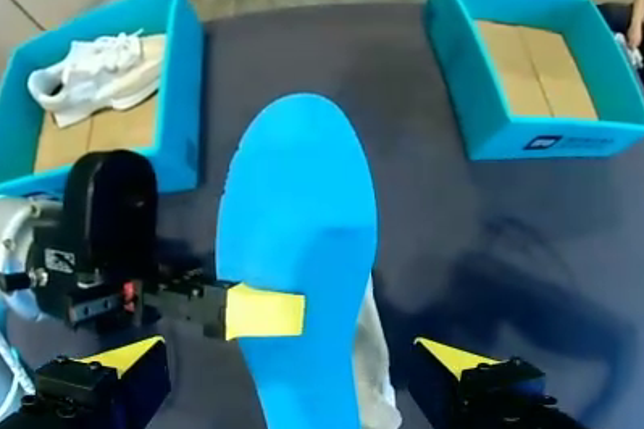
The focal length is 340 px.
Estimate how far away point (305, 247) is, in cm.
18.0
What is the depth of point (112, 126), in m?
0.520
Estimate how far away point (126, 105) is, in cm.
50.9
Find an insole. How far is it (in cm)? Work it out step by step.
Position in the image: (297, 199)
Opposite edges: (218, 277), (364, 289)
Size in the image = √((364 − 218)² + (289 − 277)²) = 146 px
Real size ≈ 7.9 cm
Distance from the camera = focal length × real size / size in the image = 340 × 7.9 / 146 = 18.4 cm
